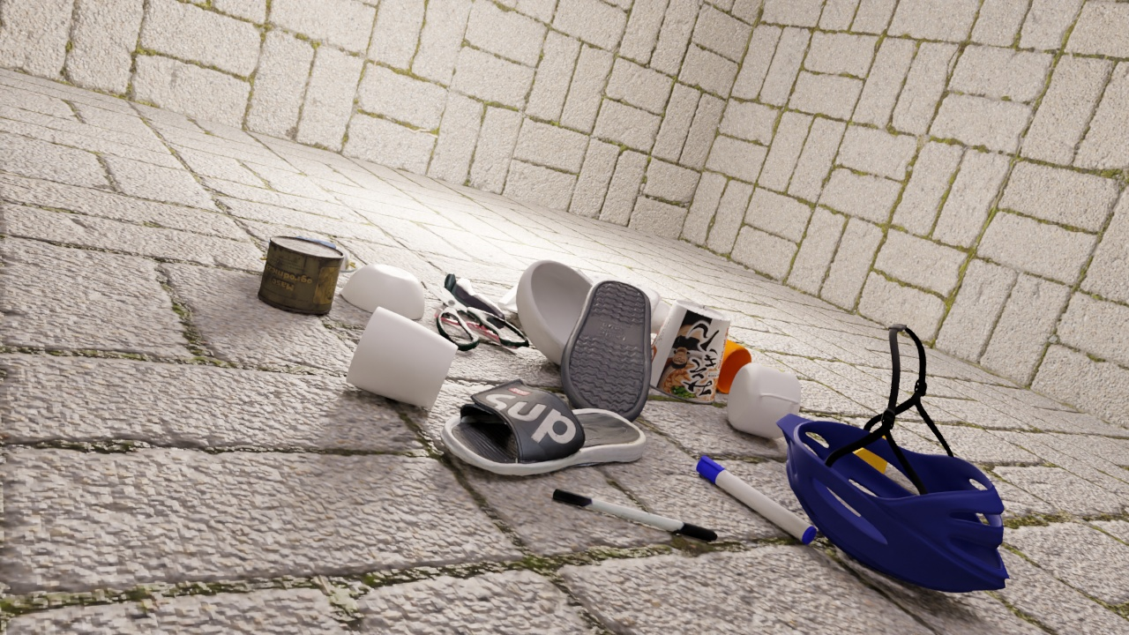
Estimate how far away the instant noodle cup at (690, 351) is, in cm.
118.7
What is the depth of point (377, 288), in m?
1.093
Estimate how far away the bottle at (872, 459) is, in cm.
110.5
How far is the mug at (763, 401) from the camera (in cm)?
107.1
